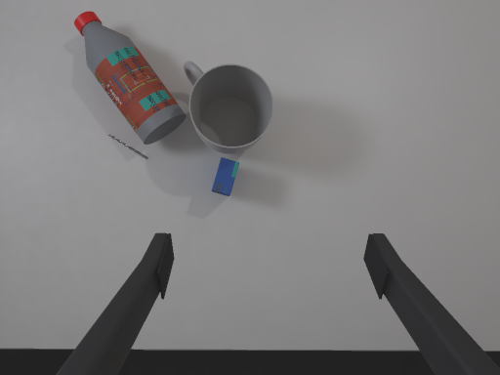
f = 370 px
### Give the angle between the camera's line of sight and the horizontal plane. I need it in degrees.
85

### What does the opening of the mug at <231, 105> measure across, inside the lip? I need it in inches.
3.5

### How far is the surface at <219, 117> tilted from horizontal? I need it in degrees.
0

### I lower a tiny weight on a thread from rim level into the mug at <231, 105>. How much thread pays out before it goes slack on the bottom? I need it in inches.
3.8

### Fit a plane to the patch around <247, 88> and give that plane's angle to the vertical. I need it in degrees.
4

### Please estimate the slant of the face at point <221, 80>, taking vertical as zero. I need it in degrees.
3

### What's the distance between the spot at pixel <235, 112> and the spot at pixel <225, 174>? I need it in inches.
4.1

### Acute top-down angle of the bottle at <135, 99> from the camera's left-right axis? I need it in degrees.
54

